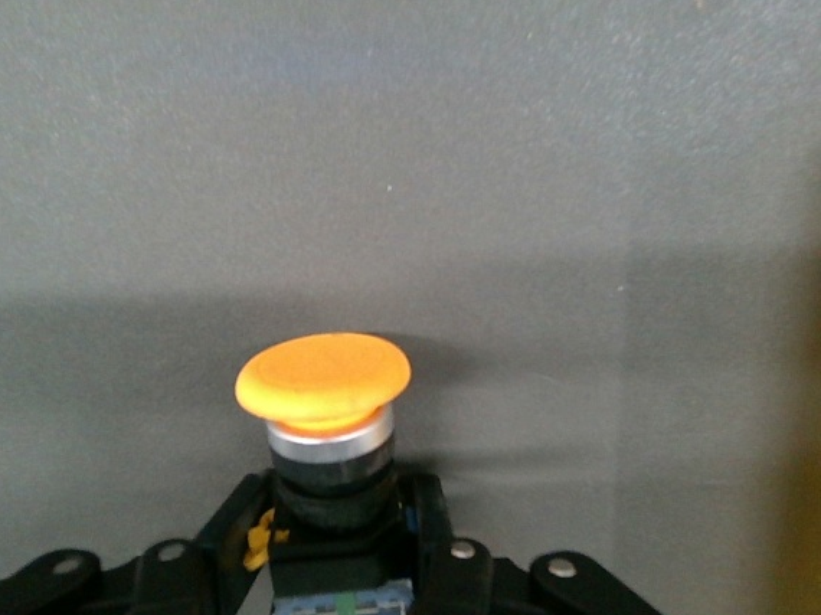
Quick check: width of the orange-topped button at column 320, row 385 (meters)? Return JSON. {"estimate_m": 0.040}
